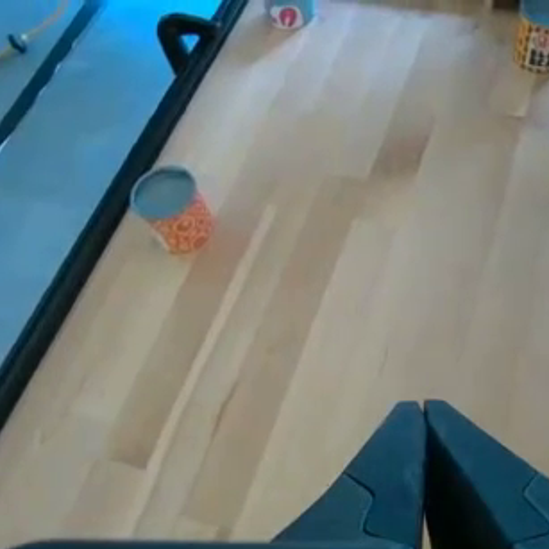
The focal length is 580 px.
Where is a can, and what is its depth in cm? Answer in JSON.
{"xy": [168, 204], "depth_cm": 54.7}
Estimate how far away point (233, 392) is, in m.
0.517
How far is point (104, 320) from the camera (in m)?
0.561
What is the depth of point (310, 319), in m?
0.542
